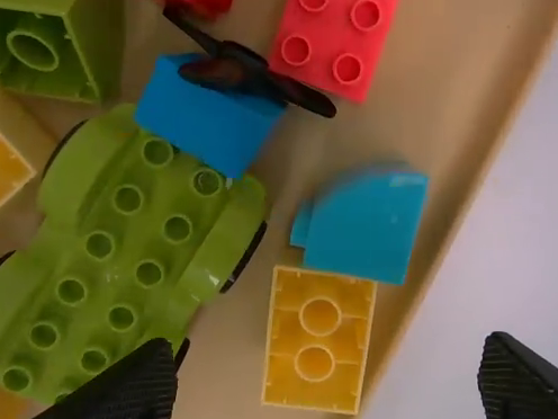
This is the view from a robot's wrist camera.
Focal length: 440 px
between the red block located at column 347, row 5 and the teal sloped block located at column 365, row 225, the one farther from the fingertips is the red block.
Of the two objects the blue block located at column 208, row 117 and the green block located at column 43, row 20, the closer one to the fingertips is the blue block.
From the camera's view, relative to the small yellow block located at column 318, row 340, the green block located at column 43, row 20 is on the left.
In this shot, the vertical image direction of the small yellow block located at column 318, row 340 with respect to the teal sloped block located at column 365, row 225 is down.
